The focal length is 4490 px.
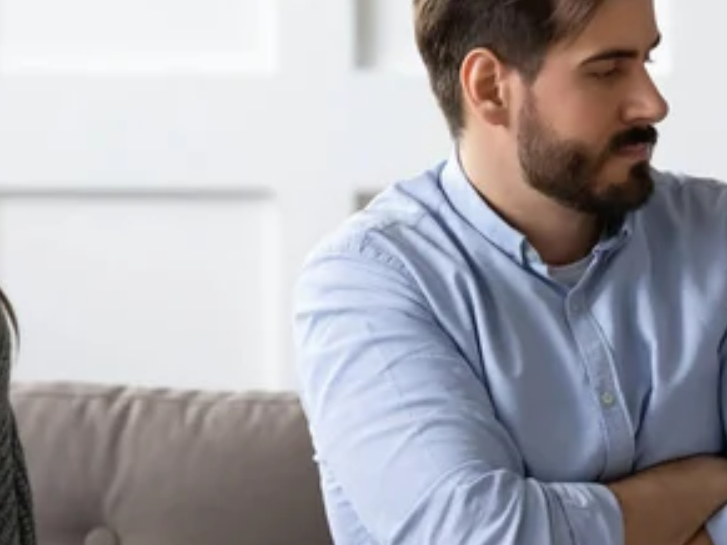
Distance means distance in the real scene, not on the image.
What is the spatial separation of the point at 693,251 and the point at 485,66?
228 mm

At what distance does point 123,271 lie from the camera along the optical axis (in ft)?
20.9

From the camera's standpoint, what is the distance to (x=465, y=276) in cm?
353

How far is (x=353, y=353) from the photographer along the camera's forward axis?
3479 millimetres

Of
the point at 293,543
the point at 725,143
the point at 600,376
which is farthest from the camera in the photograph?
the point at 725,143

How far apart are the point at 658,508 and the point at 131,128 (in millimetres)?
2975

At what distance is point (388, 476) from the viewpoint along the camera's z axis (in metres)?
3.39

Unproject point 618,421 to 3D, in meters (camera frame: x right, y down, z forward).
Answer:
(0.20, 0.11, 3.48)

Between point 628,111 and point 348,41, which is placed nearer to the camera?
point 628,111

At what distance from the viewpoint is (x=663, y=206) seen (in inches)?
144

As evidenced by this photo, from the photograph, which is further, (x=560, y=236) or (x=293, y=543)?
(x=293, y=543)

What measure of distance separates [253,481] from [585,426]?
92 centimetres

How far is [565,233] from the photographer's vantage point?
3.62 metres

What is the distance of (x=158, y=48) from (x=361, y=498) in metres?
2.96

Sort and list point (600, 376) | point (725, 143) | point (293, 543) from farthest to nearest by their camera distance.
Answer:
point (725, 143) → point (293, 543) → point (600, 376)

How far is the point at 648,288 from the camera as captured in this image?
3558 millimetres

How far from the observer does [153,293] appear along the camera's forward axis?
637 cm

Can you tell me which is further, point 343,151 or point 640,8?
point 343,151

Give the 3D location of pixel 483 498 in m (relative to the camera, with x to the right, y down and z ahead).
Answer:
(0.09, 0.17, 3.30)

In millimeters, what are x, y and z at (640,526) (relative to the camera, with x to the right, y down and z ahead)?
(207, 190, 3366)

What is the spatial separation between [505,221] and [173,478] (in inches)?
33.7

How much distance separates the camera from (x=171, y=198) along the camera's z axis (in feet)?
20.8

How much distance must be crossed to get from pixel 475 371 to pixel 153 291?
2.90 metres
